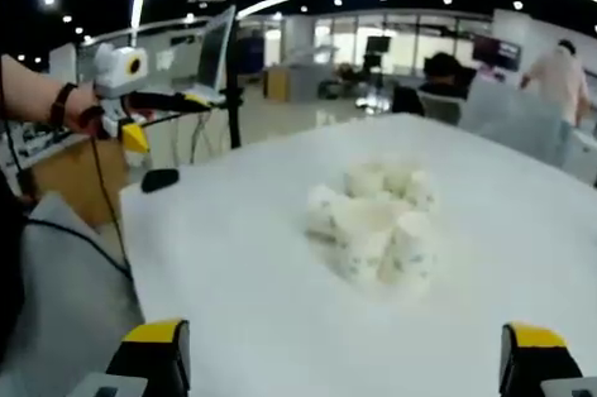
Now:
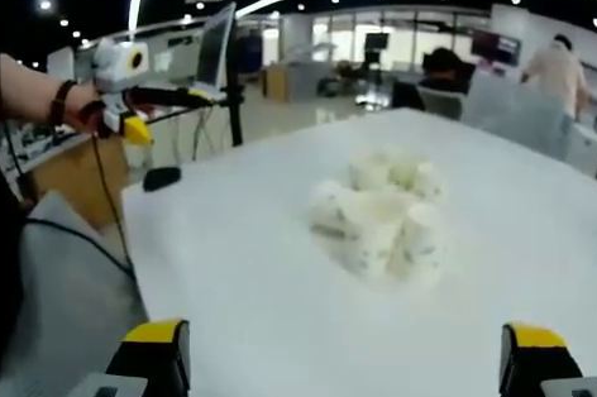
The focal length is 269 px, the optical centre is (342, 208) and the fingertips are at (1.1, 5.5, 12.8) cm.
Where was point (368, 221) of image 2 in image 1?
[359, 228]
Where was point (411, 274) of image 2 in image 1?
[401, 282]
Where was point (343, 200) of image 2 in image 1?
[336, 207]
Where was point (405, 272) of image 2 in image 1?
[395, 280]
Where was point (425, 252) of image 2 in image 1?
[415, 260]
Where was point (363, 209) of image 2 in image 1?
[355, 216]
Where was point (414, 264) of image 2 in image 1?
[403, 273]
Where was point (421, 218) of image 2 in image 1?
[411, 227]
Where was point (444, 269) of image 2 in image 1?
[434, 278]
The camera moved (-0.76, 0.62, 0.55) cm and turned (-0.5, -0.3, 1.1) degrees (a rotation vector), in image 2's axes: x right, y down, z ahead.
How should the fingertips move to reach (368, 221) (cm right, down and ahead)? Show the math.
In image 1: (359, 228)
Lens distortion: small
With the camera's turn undone = (359, 228) rotated by (0.5, 0.3, -1.1) degrees = (361, 225)
Shift in x = 361 - 368 = -7 px, too small to triangulate
Estimated depth ≈ 28.8 cm
Right of the camera = (x - centre x) · depth / focal length = (368 - 342) · 28.8 / 269 = 2.8 cm
Down from the camera = (y - centre y) · depth / focal length = (221 - 208) · 28.8 / 269 = 1.4 cm
From the fingertips = (right, down, depth) - fingertips = (2.8, 1.4, 28.8) - (1.1, 5.5, 12.8) = (1.7, -4.1, 16.0) cm
Between the fingers? no
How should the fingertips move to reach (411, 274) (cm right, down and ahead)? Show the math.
In image 1: (401, 282)
Lens distortion: small
With the camera's turn undone = (401, 282) rotated by (0.5, 0.3, -1.1) degrees = (404, 278)
Shift in x = 404 - 411 = -7 px, too small to triangulate
Estimated depth ≈ 30.3 cm
Right of the camera ≈ 8.2 cm
Down from the camera ≈ 7.8 cm
From the fingertips = (right, down, depth) - fingertips = (8.2, 7.8, 30.3) - (1.1, 5.5, 12.8) = (7.1, 2.3, 17.5) cm
Between the fingers? no
